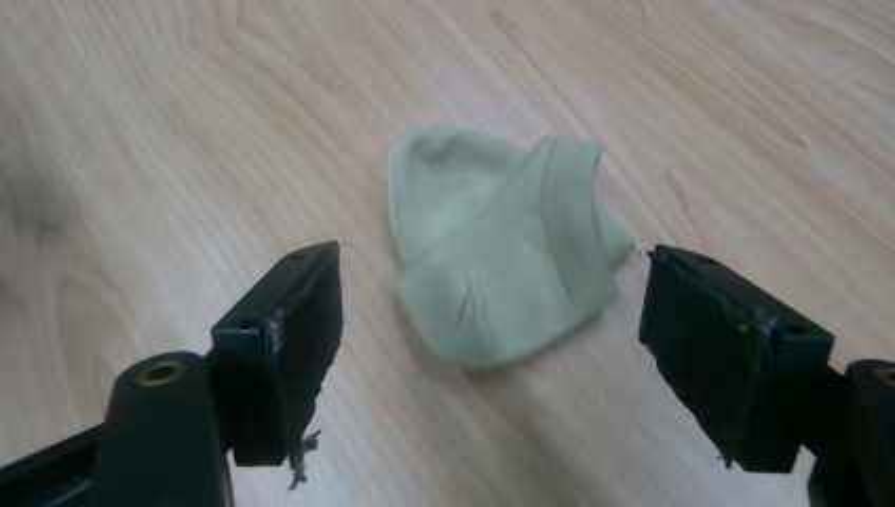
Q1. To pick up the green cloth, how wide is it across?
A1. About 86 mm.

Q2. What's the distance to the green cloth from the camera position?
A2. About 169 mm.

